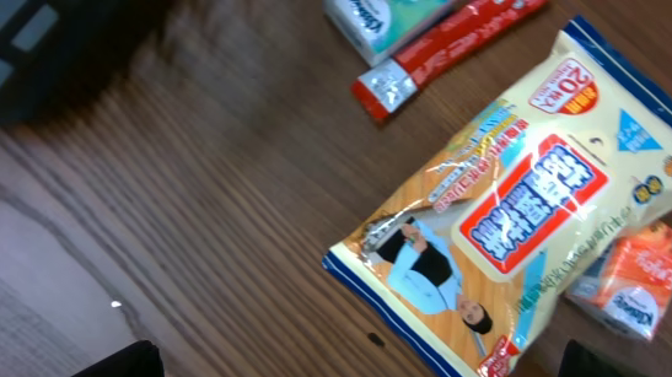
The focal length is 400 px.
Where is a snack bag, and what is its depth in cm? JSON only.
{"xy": [584, 155], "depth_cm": 22.8}
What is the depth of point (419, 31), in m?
0.26
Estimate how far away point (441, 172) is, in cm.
25.2
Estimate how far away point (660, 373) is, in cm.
28.2
